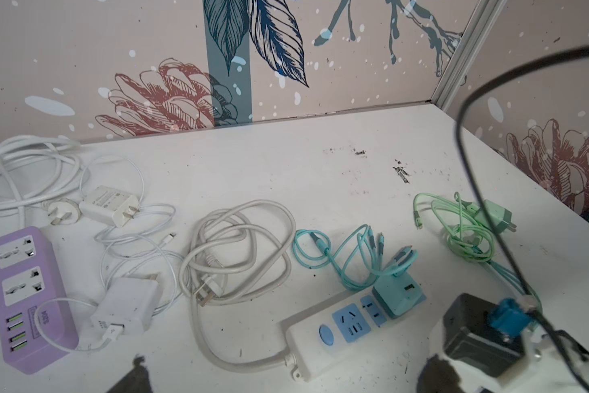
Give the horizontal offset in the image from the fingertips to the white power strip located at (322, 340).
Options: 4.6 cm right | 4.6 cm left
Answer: 4.6 cm right
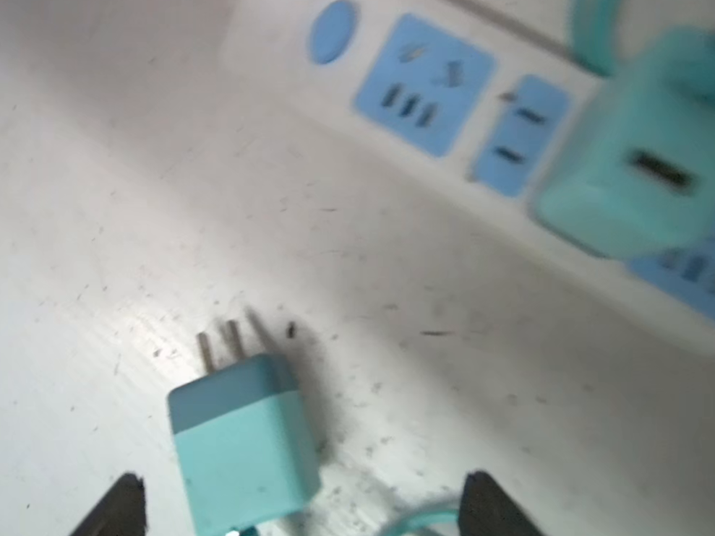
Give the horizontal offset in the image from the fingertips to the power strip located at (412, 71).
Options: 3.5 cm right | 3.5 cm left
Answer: 3.5 cm right
